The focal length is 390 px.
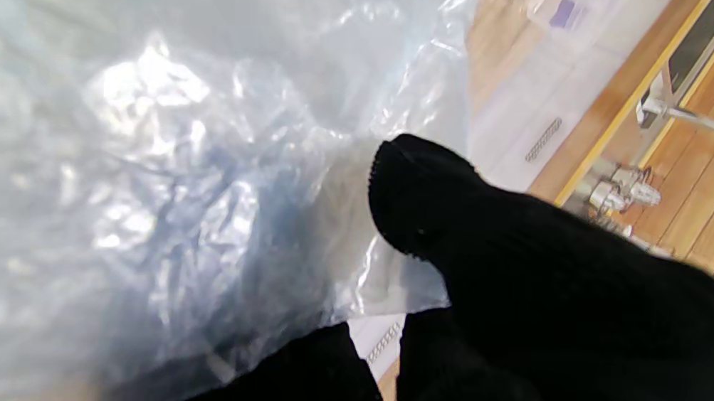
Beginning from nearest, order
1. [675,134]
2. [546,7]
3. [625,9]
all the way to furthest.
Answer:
[546,7] → [675,134] → [625,9]

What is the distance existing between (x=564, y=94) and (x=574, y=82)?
28mm

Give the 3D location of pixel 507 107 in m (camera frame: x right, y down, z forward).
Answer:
(0.210, -0.131, 0.573)

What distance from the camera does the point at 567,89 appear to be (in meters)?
0.58

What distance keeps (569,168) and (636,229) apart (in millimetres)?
104

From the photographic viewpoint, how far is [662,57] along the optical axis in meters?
0.60

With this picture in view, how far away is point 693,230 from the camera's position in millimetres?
485

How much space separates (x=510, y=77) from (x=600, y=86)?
5.59 inches

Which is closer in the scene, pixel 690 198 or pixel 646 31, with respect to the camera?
pixel 690 198

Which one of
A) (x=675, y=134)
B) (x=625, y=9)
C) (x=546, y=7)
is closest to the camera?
(x=546, y=7)

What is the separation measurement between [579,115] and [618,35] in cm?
16.6

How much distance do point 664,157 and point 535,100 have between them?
17.4cm

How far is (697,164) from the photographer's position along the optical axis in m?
0.52

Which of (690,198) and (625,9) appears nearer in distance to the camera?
(690,198)

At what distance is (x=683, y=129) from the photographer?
1.801 feet

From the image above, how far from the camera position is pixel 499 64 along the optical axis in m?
0.45

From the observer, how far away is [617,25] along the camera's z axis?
0.63 meters

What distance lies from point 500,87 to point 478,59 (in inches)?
7.01

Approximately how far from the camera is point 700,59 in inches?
23.45

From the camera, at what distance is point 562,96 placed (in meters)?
0.58

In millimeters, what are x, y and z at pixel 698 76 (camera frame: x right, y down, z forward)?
(477, -174, 584)

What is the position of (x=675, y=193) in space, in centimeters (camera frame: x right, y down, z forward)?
(39.2, -0.8, 51.0)
